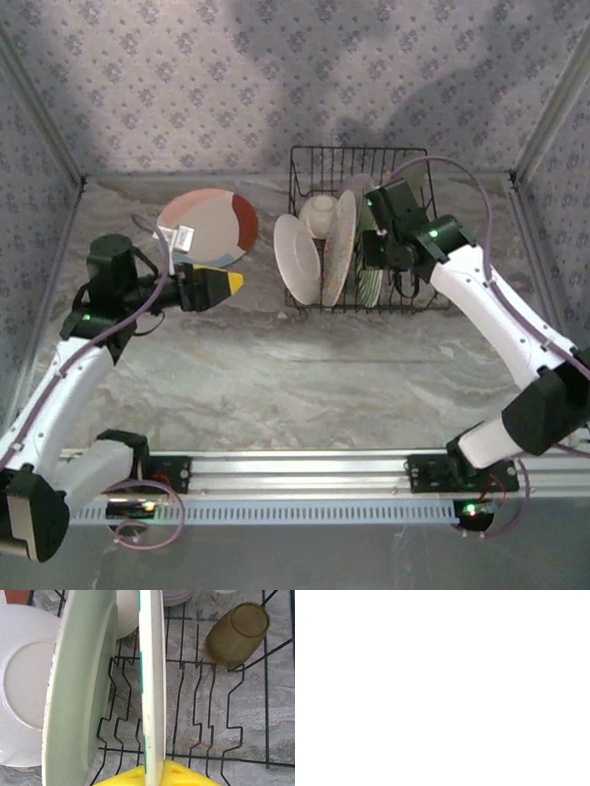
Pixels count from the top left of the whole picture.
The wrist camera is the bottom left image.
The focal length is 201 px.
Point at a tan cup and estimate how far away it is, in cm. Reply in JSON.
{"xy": [238, 633], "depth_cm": 24.5}
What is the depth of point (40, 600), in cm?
38.9
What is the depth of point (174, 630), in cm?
36.1
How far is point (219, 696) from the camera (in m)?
0.33
